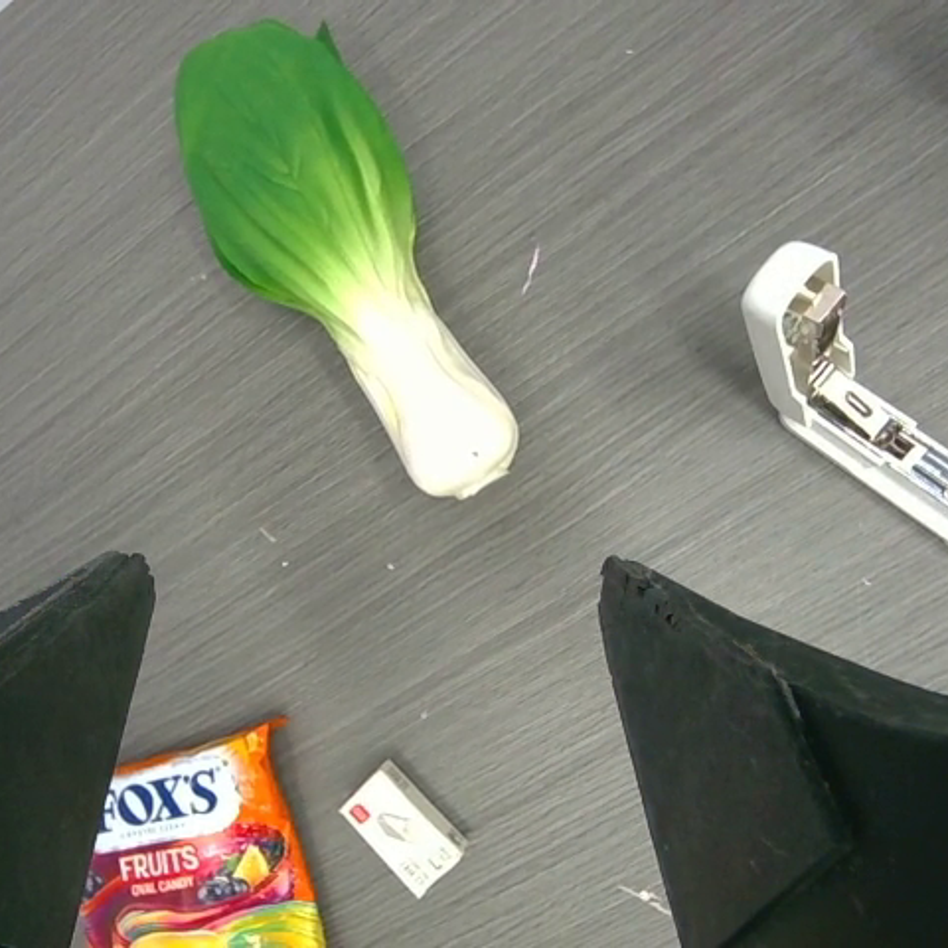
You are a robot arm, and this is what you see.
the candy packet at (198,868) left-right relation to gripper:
left
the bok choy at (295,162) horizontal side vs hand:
left
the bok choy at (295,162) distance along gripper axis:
24.0 centimeters
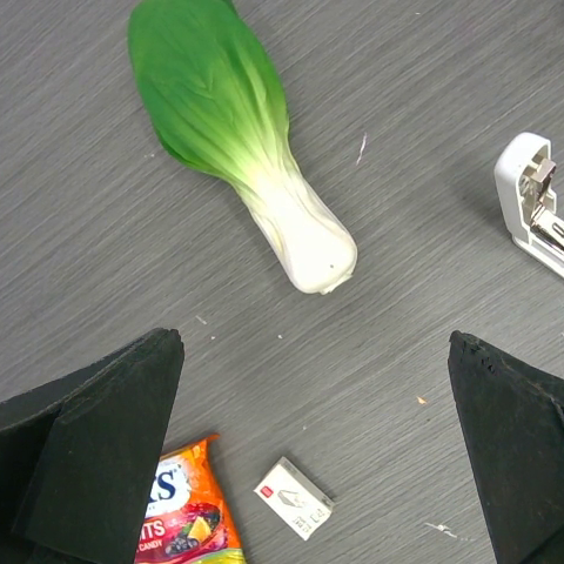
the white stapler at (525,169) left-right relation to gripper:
right
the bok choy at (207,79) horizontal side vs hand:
left
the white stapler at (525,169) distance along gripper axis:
11.1 centimeters
